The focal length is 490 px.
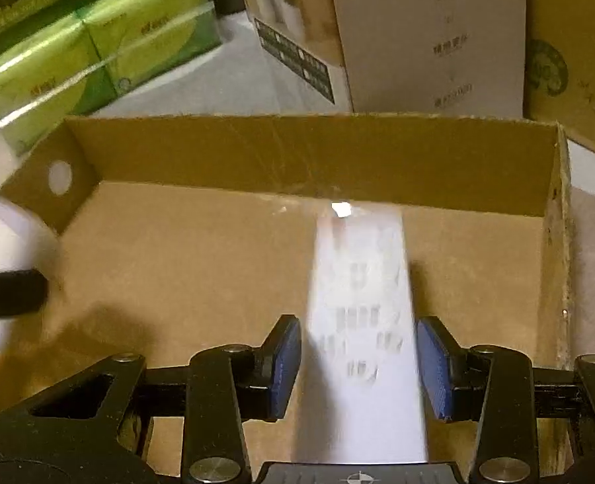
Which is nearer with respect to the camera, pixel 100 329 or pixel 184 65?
pixel 100 329

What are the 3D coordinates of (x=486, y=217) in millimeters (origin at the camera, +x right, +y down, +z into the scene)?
(102, -13, 254)

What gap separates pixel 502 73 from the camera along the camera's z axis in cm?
27.0

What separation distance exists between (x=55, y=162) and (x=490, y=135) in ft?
0.952

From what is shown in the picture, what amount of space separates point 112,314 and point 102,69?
0.285m

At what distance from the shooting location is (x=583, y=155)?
0.272m

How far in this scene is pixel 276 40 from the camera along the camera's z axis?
28.6 cm

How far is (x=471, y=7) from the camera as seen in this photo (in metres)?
0.230

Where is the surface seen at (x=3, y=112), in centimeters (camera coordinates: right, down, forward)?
(-29.2, -11.9, 41.1)

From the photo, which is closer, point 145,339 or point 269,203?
point 145,339

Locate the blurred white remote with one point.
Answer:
(364,327)

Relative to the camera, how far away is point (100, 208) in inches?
13.63

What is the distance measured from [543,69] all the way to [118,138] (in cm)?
28.7

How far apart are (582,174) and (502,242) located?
0.260ft

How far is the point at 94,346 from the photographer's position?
262mm

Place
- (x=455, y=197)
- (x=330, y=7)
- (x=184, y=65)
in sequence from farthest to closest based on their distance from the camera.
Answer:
(x=184, y=65), (x=455, y=197), (x=330, y=7)

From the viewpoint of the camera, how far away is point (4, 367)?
0.261 metres

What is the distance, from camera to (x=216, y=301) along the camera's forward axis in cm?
26.3
